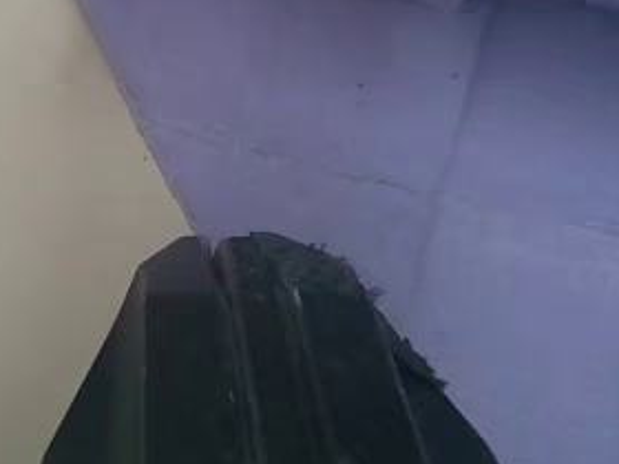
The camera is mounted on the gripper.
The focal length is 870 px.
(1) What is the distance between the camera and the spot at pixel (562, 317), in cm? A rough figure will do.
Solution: 10 cm
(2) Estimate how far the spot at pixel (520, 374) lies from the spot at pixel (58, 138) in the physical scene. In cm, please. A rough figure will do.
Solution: 6 cm
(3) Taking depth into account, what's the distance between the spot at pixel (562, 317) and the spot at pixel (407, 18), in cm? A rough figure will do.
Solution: 4 cm
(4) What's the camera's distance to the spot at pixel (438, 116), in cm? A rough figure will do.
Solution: 11 cm
